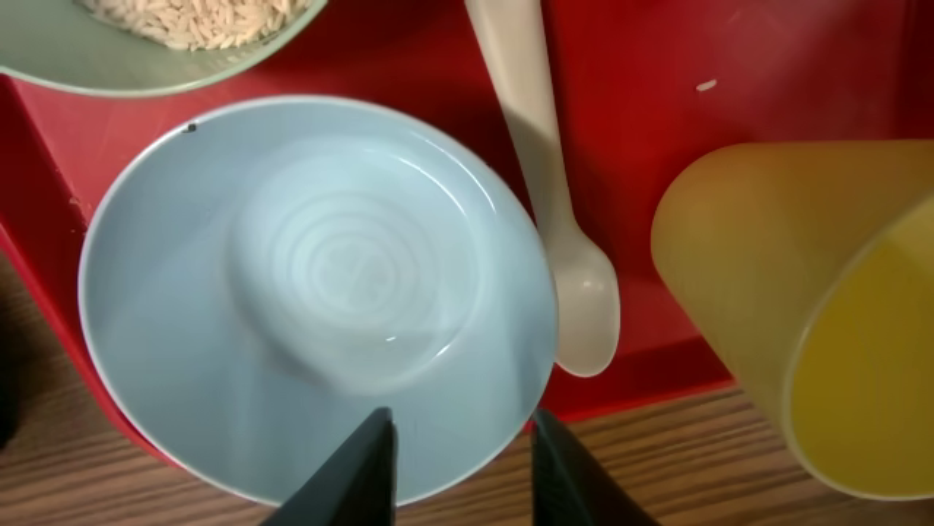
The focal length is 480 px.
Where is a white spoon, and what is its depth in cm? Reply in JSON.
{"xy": [552, 190], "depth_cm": 14.9}
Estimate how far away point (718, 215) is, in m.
0.120
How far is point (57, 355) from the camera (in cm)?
17.5
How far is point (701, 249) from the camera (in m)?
0.123
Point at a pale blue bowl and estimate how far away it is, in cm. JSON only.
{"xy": [323, 292], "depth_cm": 16.6}
